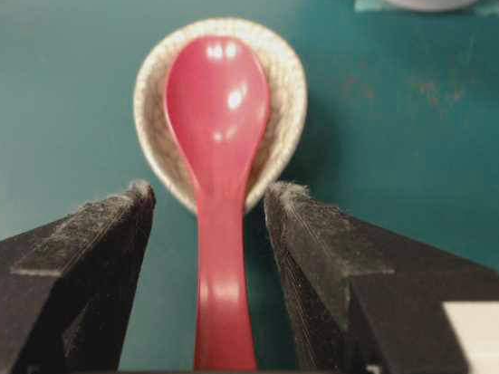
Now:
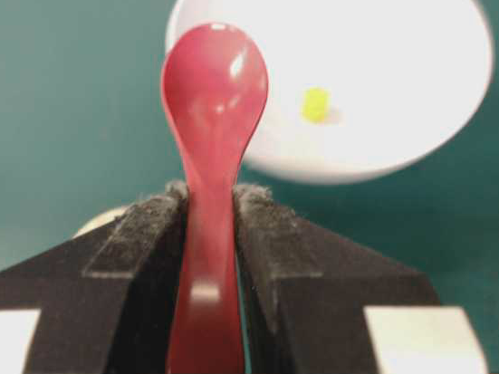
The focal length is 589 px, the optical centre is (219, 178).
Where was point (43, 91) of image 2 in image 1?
out of view
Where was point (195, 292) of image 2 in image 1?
moved
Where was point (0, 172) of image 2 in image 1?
[68, 11]
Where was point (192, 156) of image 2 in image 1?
moved
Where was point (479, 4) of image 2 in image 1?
out of view
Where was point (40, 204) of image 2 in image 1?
[112, 38]
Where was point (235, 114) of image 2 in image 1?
moved
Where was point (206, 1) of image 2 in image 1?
out of view
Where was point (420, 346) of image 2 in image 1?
on the gripper
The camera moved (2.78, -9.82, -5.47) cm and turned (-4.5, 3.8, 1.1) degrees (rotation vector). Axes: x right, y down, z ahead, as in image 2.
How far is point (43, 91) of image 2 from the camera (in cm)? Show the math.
Same point in image 1: out of view, so can't triangulate
Estimated depth ≈ 35.5 cm
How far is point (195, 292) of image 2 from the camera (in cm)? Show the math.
Same point in image 1: it moved, so can't triangulate
Estimated depth ≈ 13.0 cm
